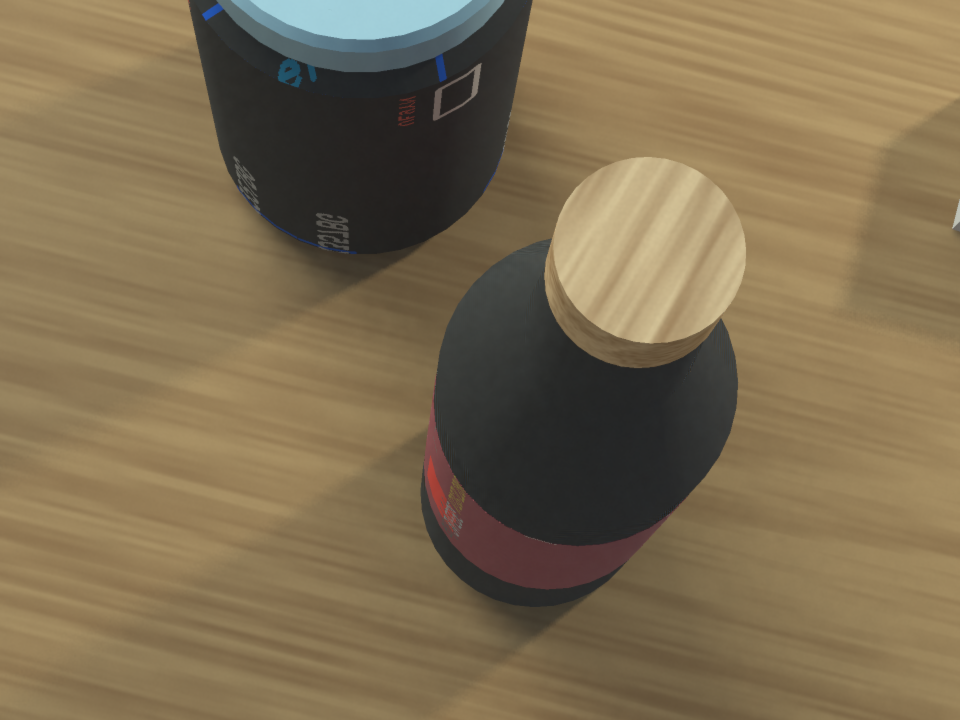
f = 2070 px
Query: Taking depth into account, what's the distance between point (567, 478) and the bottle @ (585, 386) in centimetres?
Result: 4 centimetres
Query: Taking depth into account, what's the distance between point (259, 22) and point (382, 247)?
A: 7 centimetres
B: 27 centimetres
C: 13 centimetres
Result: C
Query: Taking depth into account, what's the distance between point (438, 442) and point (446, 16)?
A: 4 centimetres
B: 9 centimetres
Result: B
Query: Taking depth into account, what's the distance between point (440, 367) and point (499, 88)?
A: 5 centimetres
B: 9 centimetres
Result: B
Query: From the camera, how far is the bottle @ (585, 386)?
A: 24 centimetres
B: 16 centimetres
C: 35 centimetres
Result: C
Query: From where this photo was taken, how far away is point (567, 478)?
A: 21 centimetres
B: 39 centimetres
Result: B
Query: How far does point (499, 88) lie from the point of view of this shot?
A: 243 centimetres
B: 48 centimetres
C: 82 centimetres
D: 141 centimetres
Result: B
